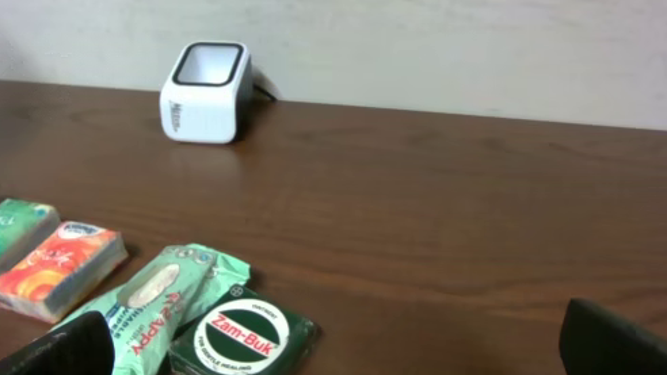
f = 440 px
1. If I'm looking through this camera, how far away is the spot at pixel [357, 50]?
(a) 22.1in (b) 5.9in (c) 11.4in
a
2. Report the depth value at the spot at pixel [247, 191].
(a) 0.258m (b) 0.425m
b
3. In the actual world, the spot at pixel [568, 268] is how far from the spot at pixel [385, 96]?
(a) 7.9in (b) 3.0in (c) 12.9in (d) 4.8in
c
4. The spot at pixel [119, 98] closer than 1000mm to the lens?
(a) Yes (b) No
a
